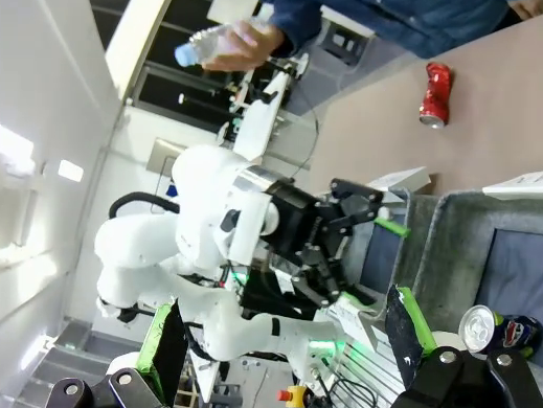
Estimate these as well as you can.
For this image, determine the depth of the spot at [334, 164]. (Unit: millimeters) Around 1148 mm
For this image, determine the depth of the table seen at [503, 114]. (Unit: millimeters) Around 538 mm
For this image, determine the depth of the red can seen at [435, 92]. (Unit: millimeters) Around 679 mm
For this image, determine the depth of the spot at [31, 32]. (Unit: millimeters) Around 2140 mm
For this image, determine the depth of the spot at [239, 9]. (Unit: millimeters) Around 4541 mm
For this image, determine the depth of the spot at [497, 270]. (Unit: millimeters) Around 468 mm
